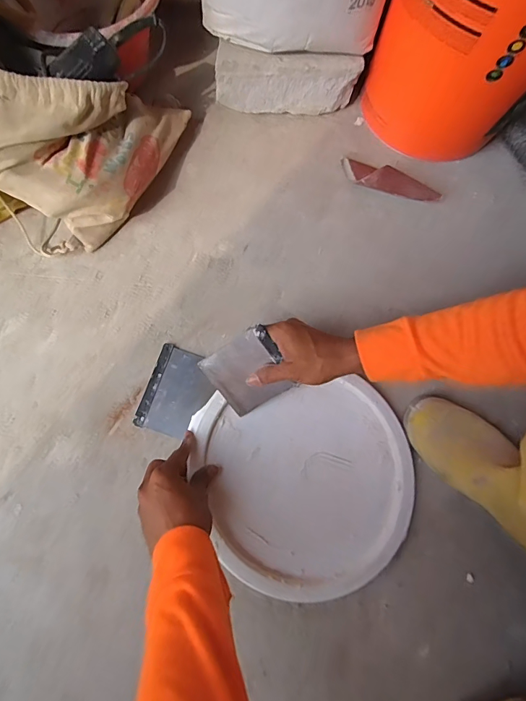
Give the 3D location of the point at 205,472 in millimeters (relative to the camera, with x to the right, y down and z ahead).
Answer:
(-77, 151, 537)

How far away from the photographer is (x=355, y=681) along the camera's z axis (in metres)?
0.534

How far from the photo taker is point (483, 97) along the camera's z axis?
580mm

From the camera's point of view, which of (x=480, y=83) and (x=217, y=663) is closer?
(x=217, y=663)

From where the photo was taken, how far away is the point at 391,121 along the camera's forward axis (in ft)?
2.210

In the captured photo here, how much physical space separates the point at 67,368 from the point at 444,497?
56.1 centimetres

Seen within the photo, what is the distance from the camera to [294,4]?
1.712ft

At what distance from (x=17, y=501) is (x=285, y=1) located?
767mm

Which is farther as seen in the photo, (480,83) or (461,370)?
(480,83)

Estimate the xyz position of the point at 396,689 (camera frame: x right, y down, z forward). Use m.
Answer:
(0.153, 0.393, 0.542)

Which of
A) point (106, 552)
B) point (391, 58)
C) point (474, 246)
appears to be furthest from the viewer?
point (474, 246)

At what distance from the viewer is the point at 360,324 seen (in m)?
0.652

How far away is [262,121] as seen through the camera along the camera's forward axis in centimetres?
70.8

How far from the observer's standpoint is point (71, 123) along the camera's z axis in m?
0.492

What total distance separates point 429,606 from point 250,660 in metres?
0.231

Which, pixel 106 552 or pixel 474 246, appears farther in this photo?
pixel 474 246

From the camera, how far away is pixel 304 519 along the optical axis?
56.9 cm

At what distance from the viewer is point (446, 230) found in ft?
2.321

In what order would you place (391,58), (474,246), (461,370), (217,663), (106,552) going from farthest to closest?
(474,246), (391,58), (106,552), (461,370), (217,663)

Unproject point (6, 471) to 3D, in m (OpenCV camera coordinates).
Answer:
(-0.344, 0.156, 0.533)

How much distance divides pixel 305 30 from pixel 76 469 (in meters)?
0.709

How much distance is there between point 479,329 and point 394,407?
0.653 ft

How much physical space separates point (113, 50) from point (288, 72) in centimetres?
28.6
